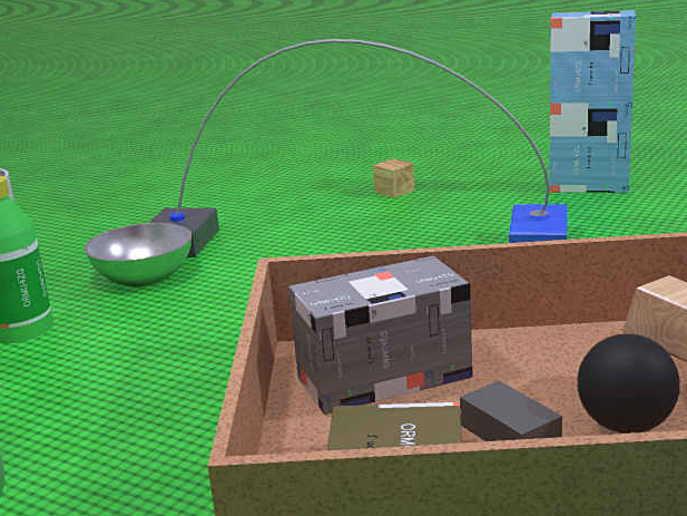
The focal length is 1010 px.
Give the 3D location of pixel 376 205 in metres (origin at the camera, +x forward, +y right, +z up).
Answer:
(1.153, 0.038, 0.060)

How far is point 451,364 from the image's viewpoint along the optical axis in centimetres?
74.7

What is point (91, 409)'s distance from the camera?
76.2 cm

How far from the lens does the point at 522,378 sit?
2.464ft

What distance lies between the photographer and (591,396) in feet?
2.13

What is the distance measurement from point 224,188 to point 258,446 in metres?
0.61

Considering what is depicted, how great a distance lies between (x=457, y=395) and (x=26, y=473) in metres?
0.31

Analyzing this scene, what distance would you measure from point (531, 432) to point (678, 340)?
0.12 meters

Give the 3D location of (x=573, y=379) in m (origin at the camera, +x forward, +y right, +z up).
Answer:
(0.744, 0.172, -0.090)

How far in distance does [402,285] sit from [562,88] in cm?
46.9

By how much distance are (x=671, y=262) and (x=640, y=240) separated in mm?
33

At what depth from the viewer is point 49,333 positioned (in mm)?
894

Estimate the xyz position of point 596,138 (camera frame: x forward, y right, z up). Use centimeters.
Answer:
(111.6, 28.1, 13.3)

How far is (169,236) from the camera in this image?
1.03 meters

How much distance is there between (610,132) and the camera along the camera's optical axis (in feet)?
3.64

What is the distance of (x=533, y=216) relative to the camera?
982mm

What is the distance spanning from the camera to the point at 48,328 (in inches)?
35.42
